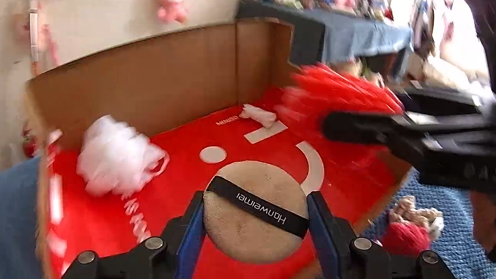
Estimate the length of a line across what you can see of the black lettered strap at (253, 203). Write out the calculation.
True size ≈ 5.2 cm
Edges: (210, 183), (307, 230)
Apparent size = √((307 − 210)² + (230 − 183)²) = 108 px
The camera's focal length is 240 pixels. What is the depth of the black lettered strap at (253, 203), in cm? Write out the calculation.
Depth = focal length × true size ÷ apparent size = 240 × 5.2 ÷ 108 = 11.6 cm
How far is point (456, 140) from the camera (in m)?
0.081
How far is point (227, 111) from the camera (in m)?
0.365
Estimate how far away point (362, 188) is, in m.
0.264
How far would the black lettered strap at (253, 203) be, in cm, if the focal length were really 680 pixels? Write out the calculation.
Depth = focal length × true size ÷ apparent size = 680 × 5.2 ÷ 108 = 32.7 cm
